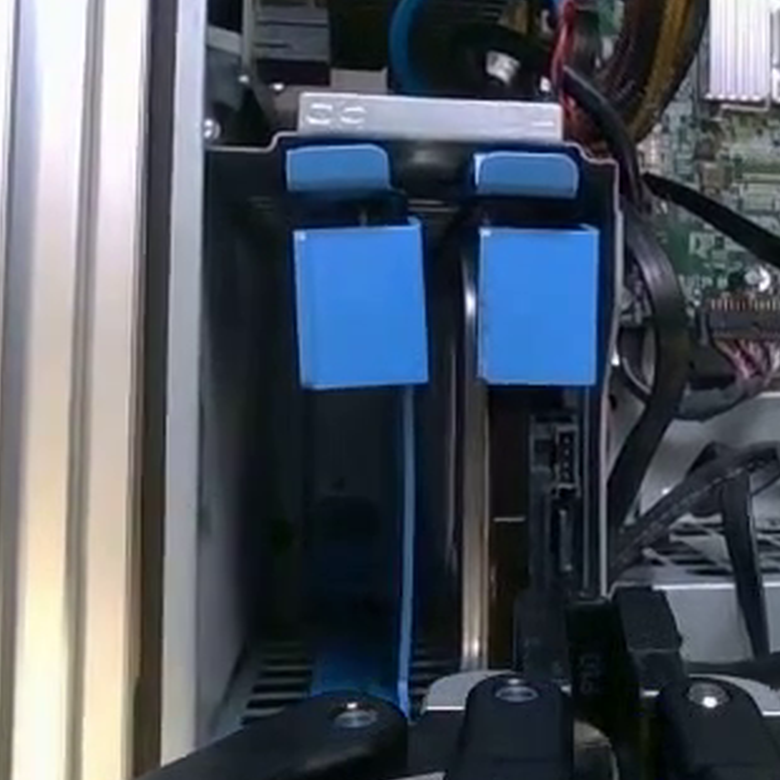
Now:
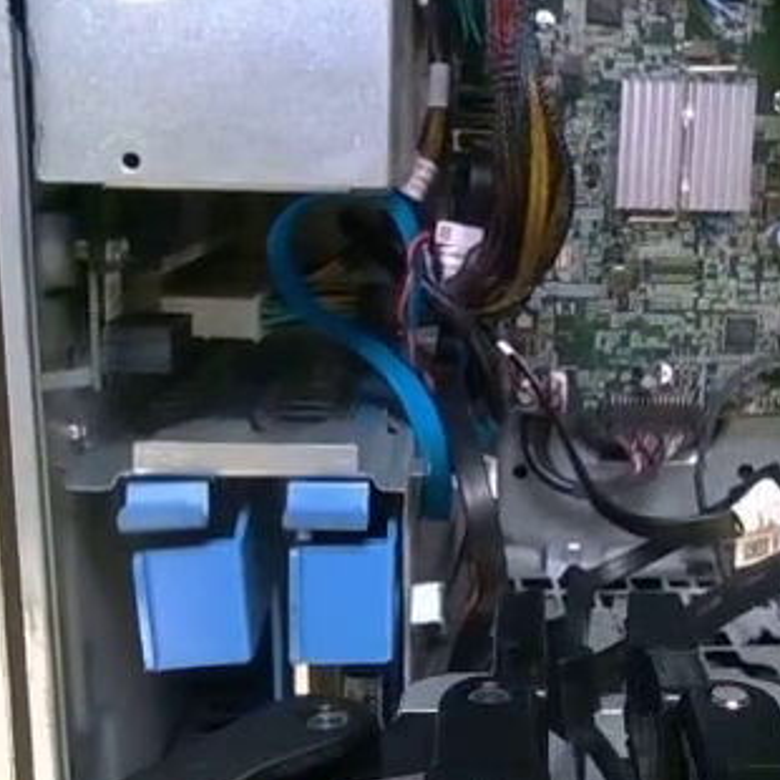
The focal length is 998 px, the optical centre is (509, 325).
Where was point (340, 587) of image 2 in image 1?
[539, 276]
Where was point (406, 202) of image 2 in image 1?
out of view
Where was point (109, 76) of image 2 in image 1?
out of view
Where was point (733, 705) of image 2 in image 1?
on the gripper
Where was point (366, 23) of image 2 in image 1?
out of view
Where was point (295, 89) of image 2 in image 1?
out of view
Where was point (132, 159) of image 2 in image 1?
out of view
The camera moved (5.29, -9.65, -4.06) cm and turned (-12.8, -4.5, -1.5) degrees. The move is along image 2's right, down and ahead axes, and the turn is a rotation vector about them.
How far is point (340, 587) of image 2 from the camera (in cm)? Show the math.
In image 1: (539, 276)
Lens distortion: small
Without the rotation = (539, 276) rotated by (12.8, 4.5, 1.5) degrees = (625, 47)
Shift in y = 47 - 587 = -540 px
Pixels from centre = 47 - 325 = -278 px
Depth = (focal length × move down - pixels from centre × move ahead) / shift = (998 × (-9.65) - (-278) × (-4.06)) / (-540) = (-9630.7 - 1128.68) / (-540) = -10759.38 / (-540) = 19.9 cm
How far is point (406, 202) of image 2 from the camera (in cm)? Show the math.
In image 1: out of view, so can't triangulate
Depth ≈ 23.7 cm
